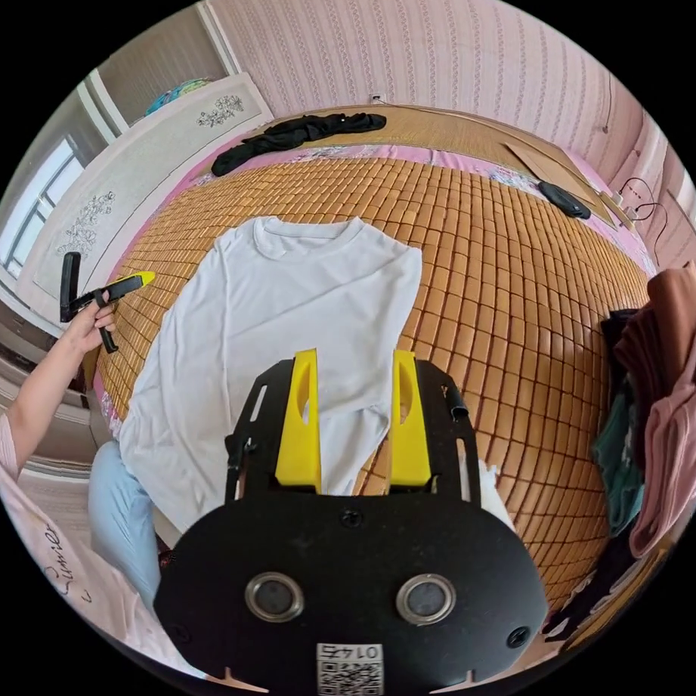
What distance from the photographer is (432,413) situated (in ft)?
0.25

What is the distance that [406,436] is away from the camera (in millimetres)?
69

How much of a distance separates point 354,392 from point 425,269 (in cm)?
19.4

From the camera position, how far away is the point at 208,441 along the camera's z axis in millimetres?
233

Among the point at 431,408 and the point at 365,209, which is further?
the point at 365,209

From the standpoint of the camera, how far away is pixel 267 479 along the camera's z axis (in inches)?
2.20

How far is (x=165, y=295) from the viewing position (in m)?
0.37

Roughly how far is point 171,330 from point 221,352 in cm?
15.0

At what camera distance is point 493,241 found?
0.900ft

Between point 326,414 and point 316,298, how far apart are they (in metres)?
0.16

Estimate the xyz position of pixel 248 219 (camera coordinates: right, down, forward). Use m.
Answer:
(-0.227, -0.293, 0.402)

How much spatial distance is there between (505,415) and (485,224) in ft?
1.03

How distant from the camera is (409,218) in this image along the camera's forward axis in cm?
31.3

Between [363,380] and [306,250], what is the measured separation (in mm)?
232

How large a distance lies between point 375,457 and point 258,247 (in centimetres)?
38.7

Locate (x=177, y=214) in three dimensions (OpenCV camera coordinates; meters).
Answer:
(-0.648, -0.511, 0.554)

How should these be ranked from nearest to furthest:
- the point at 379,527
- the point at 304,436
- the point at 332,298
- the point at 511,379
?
the point at 379,527 < the point at 304,436 < the point at 511,379 < the point at 332,298

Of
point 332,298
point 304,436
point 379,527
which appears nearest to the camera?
point 379,527

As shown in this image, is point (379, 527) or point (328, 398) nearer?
point (379, 527)

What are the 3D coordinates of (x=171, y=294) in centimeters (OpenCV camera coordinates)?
(-39.3, -12.0, 36.6)

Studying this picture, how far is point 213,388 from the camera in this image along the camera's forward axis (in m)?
0.26

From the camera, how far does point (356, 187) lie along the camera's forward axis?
37.4 centimetres

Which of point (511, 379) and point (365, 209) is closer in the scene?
point (511, 379)
